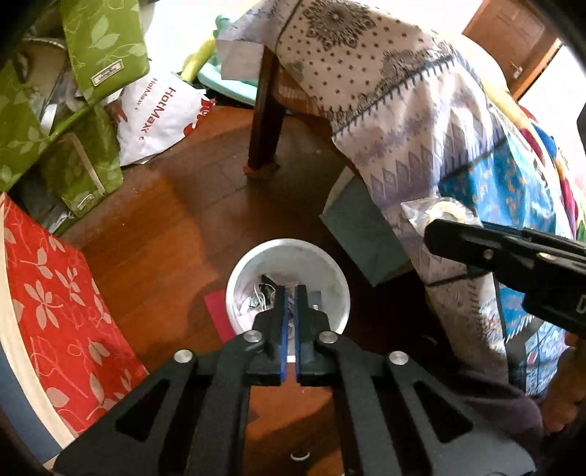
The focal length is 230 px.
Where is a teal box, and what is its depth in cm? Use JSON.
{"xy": [363, 234], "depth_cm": 52.6}
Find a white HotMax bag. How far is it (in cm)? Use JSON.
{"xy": [158, 110], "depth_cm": 46.0}
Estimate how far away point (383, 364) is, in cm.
6.6
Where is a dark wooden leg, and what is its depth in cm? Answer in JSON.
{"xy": [266, 110], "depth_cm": 40.8}
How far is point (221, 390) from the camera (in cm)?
5.2
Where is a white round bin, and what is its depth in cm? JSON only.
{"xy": [293, 256], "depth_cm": 37.5}
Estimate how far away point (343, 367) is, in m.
0.064
